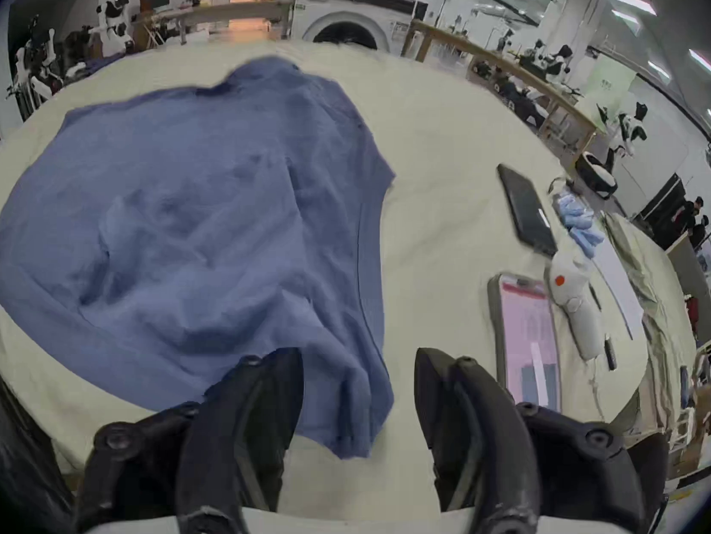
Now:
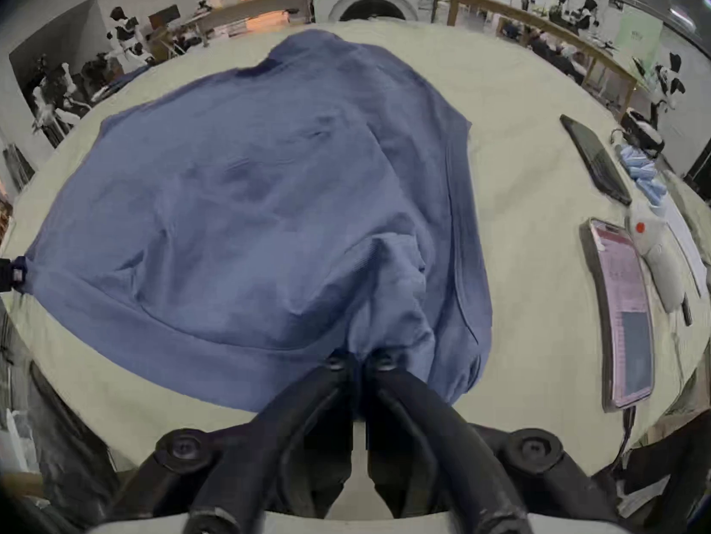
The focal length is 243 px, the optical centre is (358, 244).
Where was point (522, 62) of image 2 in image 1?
[475, 107]
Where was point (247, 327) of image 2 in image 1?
[164, 350]
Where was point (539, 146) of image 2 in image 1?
[465, 197]
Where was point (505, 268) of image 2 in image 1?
[398, 318]
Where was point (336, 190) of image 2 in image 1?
[250, 234]
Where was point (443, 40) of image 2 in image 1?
[401, 78]
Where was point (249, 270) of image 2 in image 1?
[169, 302]
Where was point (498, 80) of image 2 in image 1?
[443, 125]
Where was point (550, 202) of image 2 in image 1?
[461, 255]
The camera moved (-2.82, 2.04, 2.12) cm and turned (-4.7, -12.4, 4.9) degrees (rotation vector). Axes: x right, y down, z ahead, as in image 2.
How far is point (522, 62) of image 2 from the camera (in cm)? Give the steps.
Same point in image 1: (475, 107)
Lens distortion: too large to triangulate
Estimated depth ≈ 41.3 cm
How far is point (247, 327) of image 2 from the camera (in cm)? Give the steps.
Same point in image 1: (164, 350)
Lens distortion: too large to triangulate
Estimated depth ≈ 12.0 cm
